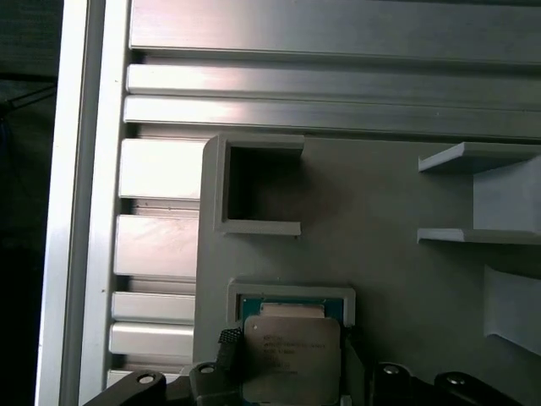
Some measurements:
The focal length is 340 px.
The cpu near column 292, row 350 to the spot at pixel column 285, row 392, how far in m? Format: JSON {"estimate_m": 0.018}
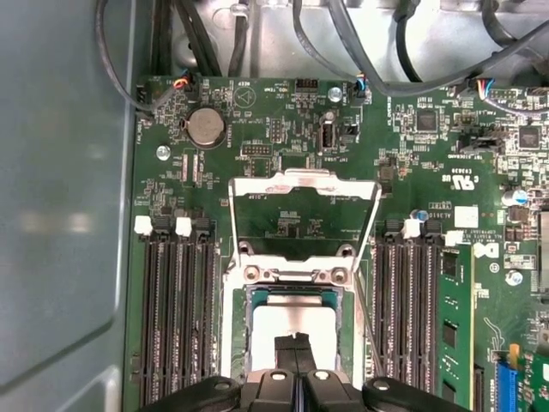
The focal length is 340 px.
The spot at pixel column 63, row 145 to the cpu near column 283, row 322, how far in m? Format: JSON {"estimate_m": 0.128}
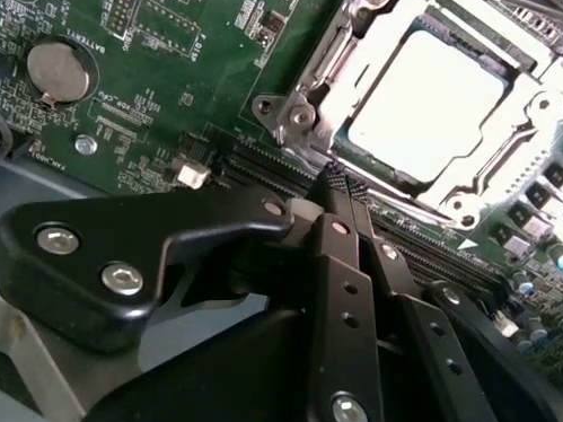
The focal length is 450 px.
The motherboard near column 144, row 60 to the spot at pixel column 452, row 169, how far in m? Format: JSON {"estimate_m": 0.116}
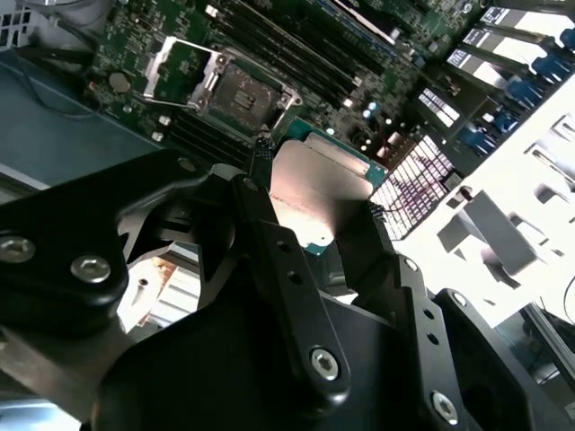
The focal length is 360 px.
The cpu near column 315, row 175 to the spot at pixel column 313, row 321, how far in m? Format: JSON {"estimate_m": 0.080}
